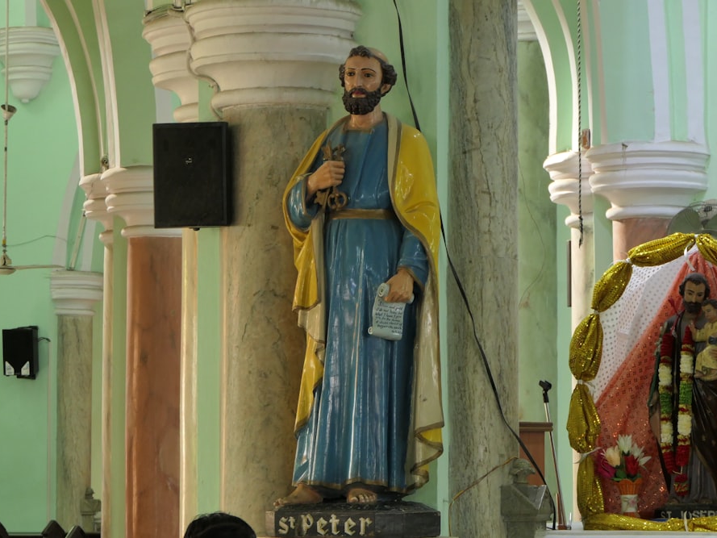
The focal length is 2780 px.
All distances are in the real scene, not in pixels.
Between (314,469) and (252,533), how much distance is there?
18.1ft

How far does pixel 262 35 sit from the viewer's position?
11552 mm

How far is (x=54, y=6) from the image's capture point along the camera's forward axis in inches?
712

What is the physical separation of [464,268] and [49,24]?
62.1 feet

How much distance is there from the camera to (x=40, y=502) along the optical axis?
2986cm

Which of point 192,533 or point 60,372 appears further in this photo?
point 60,372

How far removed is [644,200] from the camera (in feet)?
59.5

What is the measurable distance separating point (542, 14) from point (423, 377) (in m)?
9.60

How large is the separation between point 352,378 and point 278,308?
1.02 m

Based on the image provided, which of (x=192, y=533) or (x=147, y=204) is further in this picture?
(x=147, y=204)

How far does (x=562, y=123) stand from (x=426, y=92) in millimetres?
8074

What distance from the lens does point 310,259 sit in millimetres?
10914

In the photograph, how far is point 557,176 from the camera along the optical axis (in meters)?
19.6

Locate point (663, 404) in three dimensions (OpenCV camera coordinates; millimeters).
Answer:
(1591, 707, 14508)

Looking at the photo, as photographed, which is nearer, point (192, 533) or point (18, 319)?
point (192, 533)

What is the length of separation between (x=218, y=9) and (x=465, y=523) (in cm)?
242

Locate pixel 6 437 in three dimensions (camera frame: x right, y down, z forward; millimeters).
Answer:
(-3798, 1817, 29939)

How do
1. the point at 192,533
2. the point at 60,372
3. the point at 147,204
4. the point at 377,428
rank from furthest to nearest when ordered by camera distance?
the point at 60,372 > the point at 147,204 > the point at 377,428 > the point at 192,533

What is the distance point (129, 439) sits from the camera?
17.0 m

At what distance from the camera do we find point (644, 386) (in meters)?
14.7

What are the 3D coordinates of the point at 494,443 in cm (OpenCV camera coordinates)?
(58, 75, 1191)

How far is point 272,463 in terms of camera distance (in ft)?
37.5

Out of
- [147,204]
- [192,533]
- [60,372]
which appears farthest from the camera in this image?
[60,372]
